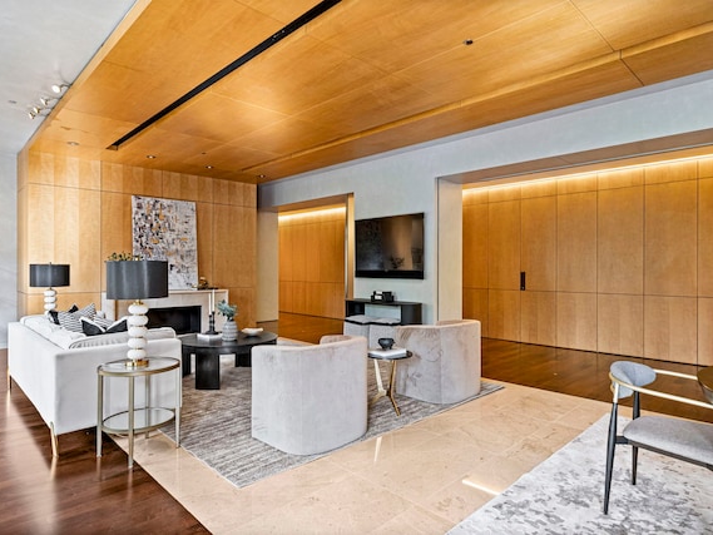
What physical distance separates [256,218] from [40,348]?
642 centimetres

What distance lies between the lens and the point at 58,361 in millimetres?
3216

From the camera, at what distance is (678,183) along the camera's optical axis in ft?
19.6

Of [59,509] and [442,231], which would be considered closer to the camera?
[59,509]

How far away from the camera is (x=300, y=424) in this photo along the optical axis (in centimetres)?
319

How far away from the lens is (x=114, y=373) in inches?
123

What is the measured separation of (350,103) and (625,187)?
4458 mm

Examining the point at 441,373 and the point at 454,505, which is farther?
the point at 441,373

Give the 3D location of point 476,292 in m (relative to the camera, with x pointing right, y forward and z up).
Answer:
(2.31, 8.43, -0.48)

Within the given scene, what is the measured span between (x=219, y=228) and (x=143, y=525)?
7.12m

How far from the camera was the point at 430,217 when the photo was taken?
6590mm

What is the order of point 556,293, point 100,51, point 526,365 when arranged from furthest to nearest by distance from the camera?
point 556,293 → point 526,365 → point 100,51

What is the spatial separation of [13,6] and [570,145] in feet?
17.3

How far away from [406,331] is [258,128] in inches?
126

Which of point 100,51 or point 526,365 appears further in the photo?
point 526,365

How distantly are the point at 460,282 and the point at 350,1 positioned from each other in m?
4.83

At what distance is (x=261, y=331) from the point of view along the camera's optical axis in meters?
5.60

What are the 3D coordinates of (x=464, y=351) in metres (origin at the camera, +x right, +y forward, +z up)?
(1.10, 4.48, -0.85)

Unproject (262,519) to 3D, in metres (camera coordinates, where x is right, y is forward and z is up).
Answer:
(-0.50, 2.40, -1.35)

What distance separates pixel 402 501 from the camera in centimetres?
258

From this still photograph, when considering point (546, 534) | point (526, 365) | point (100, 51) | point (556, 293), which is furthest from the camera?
point (556, 293)

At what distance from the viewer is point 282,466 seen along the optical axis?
9.91 ft

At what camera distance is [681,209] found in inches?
235
